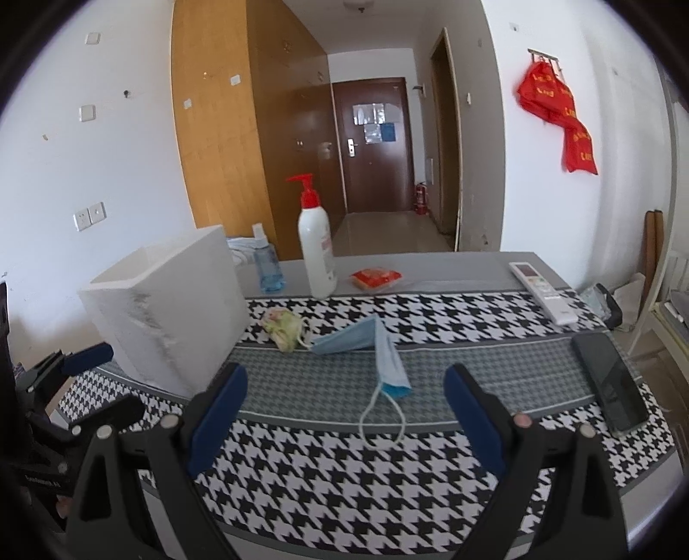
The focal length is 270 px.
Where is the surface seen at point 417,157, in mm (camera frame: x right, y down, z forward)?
(1018, -1917, 3286)

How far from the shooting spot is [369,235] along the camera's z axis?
2925 mm

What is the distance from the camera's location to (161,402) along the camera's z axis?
26.0 cm

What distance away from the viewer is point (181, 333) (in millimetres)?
245

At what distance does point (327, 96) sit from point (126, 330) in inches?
141.75

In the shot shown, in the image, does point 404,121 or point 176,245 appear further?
point 404,121

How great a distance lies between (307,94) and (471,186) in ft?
5.624

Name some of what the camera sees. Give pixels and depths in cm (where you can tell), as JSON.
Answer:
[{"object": "houndstooth tablecloth", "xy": [344, 486], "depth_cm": 17.5}, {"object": "white foam box", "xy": [172, 310], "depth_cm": 23.2}, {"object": "crumpled green-and-white cloth", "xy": [283, 327], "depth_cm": 33.3}, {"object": "black phone", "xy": [611, 383]}, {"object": "blue face mask", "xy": [379, 349], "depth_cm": 26.9}, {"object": "small blue bottle", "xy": [269, 267], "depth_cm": 45.4}]

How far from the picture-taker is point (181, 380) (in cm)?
24.6

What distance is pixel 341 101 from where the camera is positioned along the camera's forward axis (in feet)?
9.813

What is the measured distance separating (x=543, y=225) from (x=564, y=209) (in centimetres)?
18.2

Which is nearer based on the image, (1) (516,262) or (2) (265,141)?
(1) (516,262)

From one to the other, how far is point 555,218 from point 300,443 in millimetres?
1566

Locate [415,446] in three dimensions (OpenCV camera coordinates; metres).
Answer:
(0.062, 0.136, 0.201)

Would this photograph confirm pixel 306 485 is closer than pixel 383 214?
Yes

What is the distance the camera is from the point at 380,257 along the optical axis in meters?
0.552

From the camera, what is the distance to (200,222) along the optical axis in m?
1.509

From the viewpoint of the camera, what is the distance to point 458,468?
17.2cm
